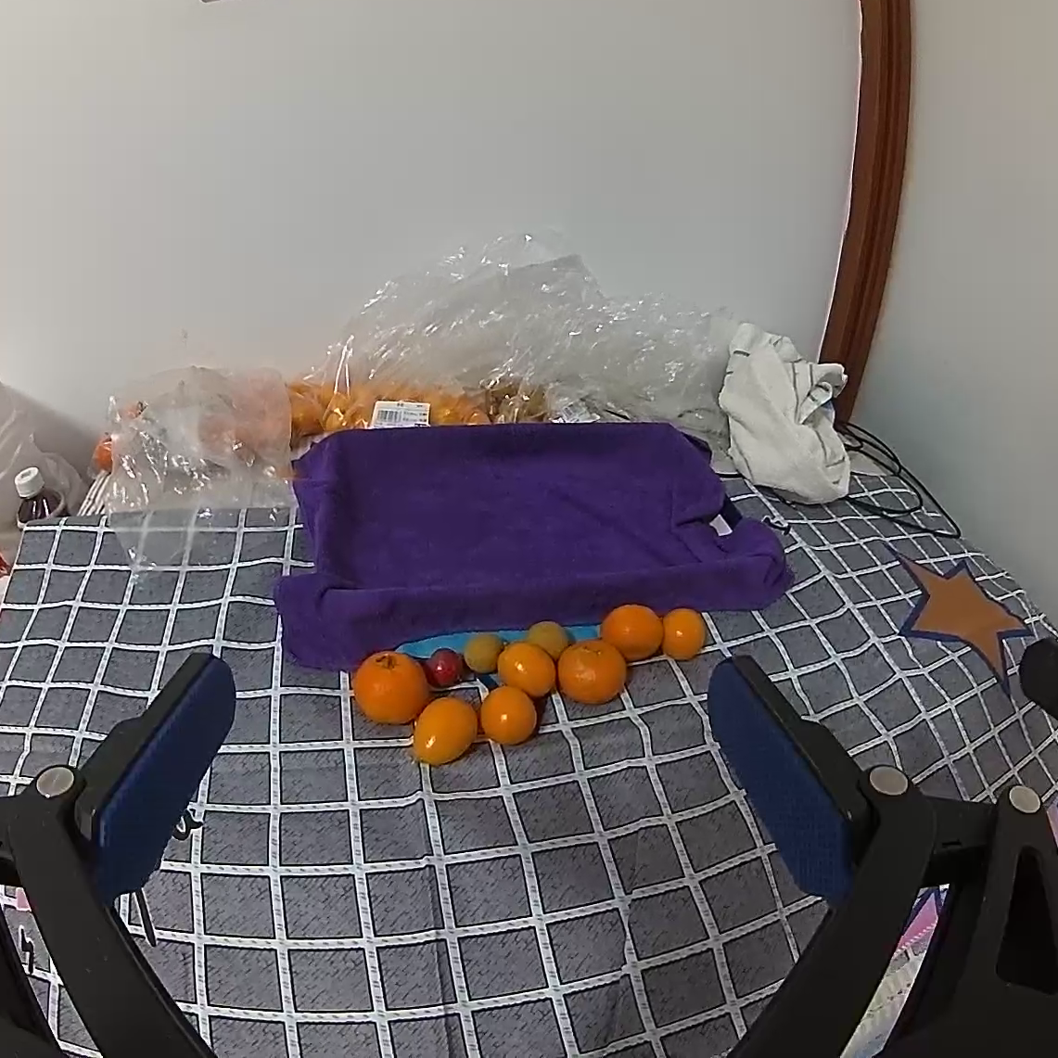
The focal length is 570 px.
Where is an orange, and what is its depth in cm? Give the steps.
Location: (391, 687)
Edges: (353, 694), (429, 684)
Apparent size = √((429 − 353)² + (694 − 684)²) = 77 px
Physical size ≈ 4.2 cm
Distance from the camera = focal length × physical size ÷ apparent size = 570 × 4.2 ÷ 77 = 31.1 cm
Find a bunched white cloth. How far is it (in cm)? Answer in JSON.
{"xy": [783, 428], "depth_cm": 49.4}
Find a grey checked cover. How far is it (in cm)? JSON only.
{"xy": [482, 873], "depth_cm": 23.4}
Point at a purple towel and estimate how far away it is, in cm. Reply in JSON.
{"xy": [529, 521], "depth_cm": 46.2}
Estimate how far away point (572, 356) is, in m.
0.59
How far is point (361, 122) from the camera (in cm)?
48.1
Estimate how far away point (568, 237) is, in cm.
59.1
